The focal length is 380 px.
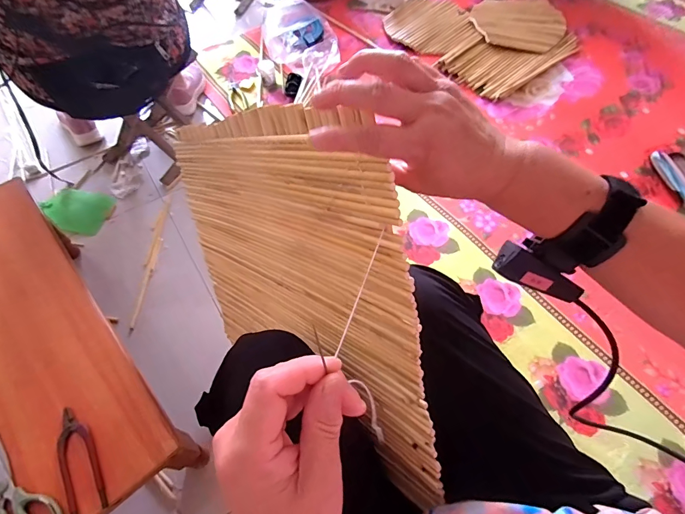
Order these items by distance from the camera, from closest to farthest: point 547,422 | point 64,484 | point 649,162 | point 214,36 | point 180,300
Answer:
point 547,422 < point 64,484 < point 180,300 < point 649,162 < point 214,36

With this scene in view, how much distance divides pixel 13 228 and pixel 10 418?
370mm

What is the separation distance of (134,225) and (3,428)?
654mm

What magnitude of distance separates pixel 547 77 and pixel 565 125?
0.240m

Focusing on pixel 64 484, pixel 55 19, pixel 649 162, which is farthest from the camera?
pixel 649 162

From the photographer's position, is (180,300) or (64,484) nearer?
(64,484)

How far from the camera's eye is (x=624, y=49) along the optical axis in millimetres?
1336

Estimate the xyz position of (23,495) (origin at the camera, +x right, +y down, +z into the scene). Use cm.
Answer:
(-43.0, 32.1, 48.2)

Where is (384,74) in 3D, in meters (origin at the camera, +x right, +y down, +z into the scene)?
(0.028, -0.125, 0.271)

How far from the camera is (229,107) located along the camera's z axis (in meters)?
1.239

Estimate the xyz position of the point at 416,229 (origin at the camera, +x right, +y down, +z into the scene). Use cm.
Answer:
(18.5, -6.7, 98.2)

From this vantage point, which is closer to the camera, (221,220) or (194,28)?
(221,220)

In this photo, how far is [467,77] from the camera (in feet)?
4.235

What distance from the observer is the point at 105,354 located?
58.3cm

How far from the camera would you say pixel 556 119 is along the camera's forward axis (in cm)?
117.8

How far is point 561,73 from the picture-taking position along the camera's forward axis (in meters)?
1.313

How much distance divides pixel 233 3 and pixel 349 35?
66.0cm

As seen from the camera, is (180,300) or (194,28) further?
(194,28)

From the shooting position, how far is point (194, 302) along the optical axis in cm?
90.3

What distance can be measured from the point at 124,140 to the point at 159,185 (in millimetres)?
202

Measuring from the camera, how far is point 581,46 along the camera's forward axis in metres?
1.375

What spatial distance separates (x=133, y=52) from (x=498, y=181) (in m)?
0.833

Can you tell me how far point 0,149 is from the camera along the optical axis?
1153mm
